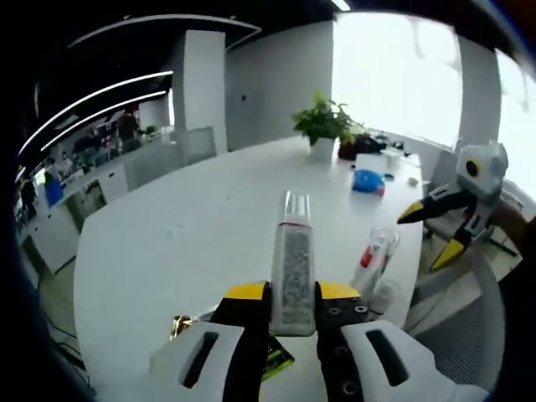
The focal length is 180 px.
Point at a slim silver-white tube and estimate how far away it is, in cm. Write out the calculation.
Location: (292, 260)
Edges: (272, 263), (313, 263)
Span in the image = 313 - 272 = 41 px
Actual span: about 2.8 cm
Distance = focal length * actual span / span in the image = 180 * 2.8 / 41 = 12.3 cm
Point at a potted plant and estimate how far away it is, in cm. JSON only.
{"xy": [322, 121], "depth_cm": 85.3}
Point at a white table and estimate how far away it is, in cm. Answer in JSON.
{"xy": [193, 227], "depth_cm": 45.9}
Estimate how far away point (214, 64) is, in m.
1.807
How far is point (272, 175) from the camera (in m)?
0.763
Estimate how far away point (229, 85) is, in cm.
259.0
